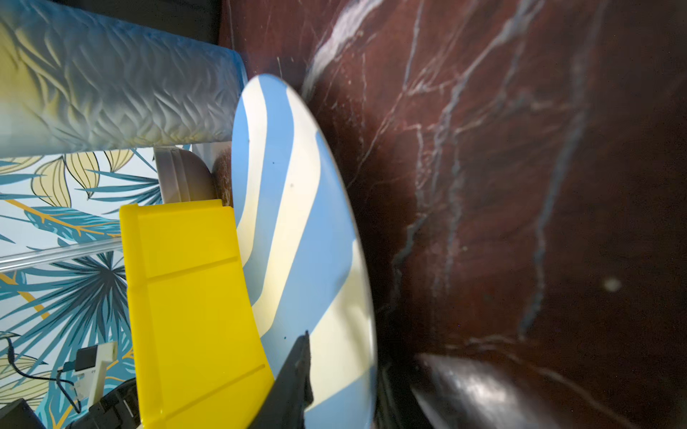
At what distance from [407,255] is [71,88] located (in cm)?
18.8

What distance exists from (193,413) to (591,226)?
23.4cm

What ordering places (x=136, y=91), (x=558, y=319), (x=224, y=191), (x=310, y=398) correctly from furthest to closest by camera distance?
(x=224, y=191) → (x=136, y=91) → (x=310, y=398) → (x=558, y=319)

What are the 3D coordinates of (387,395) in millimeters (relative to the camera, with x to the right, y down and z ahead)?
(14, 47, 65)

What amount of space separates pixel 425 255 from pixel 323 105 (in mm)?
73

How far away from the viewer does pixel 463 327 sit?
0.07 meters

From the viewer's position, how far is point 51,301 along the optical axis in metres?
0.72

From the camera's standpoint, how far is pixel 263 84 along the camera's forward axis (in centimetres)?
12.5

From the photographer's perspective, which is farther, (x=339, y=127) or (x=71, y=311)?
(x=71, y=311)

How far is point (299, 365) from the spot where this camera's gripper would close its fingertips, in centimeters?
2.1

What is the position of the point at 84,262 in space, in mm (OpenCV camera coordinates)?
(-826, 162, 787)

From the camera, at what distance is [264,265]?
18.3 centimetres

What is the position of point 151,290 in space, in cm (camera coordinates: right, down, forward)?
(-14.2, 5.8, 18.5)

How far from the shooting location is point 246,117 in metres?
0.15

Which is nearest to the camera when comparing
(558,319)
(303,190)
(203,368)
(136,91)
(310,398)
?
(558,319)

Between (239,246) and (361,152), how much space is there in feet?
0.57

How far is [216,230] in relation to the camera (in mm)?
235

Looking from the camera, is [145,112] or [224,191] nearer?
[145,112]

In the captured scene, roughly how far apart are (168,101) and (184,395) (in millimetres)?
190

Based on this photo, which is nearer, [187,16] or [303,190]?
[303,190]

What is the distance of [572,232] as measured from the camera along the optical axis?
0.05 metres

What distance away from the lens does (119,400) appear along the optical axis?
37.0cm

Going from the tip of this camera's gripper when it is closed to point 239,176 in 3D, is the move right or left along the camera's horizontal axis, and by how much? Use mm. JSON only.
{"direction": "left", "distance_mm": 75}

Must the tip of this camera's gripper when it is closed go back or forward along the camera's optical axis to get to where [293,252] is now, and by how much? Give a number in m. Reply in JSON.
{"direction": "forward", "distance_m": 0.046}

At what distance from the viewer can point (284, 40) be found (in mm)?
127

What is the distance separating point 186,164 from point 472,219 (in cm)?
36.2

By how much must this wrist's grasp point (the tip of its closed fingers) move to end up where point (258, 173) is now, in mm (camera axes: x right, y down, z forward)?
(-52, -73, 69)
